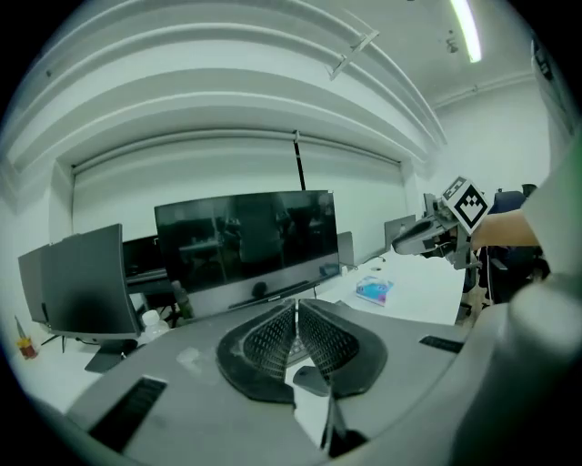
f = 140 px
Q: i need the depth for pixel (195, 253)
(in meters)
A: Pixel (195, 253) appears at a camera distance of 0.338 m.
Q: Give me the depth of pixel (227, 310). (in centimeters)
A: From where the picture was taken, pixel (227, 310) is about 38.2 cm away.
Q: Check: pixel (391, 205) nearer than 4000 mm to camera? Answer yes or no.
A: Yes
